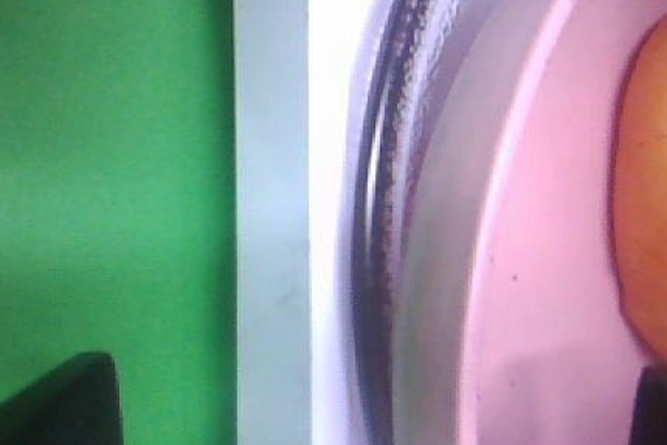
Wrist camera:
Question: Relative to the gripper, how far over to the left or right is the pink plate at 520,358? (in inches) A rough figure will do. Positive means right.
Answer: 1

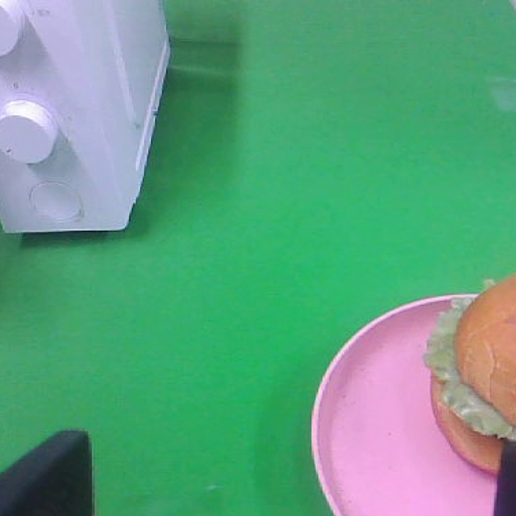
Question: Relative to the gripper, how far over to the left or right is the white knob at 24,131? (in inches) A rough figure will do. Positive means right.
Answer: -6

